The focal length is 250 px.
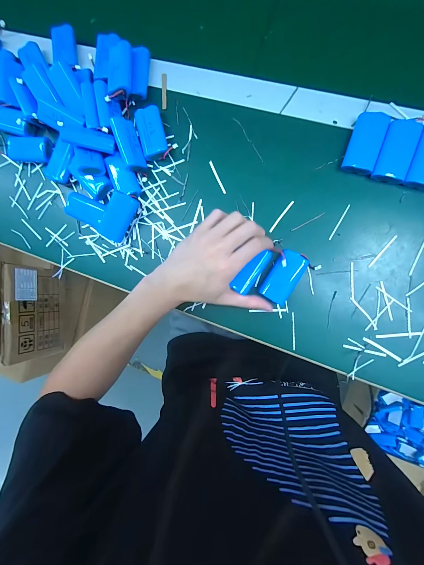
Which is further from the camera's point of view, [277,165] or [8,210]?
[8,210]

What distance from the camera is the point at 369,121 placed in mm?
308

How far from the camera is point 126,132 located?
1.137 ft

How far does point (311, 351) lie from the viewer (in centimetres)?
33.4

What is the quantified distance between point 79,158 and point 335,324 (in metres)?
0.42

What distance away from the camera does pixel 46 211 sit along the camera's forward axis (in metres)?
0.41

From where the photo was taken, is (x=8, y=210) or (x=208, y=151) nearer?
(x=208, y=151)

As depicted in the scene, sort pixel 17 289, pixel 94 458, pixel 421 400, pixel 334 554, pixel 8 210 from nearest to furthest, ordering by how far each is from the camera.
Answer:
1. pixel 334 554
2. pixel 94 458
3. pixel 421 400
4. pixel 8 210
5. pixel 17 289

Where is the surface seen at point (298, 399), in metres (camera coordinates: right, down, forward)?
(0.132, 0.180, 0.388)

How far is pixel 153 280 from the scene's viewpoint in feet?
1.05

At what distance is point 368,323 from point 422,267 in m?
0.09

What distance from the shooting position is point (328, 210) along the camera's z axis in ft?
1.08

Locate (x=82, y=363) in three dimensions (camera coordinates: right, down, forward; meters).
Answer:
(-0.167, 0.105, 0.325)

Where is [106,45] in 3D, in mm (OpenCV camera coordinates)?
(-152, -341, 364)

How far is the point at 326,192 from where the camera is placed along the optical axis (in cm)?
32.8

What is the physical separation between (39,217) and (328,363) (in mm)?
486

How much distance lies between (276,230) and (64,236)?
32.9 cm

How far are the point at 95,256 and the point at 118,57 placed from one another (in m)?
0.28

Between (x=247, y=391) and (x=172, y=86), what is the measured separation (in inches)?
18.89

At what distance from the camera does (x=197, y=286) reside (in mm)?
301

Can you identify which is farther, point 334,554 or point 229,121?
point 229,121

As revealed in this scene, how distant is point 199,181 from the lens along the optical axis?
14.20 inches

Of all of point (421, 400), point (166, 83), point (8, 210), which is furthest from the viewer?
point (8, 210)
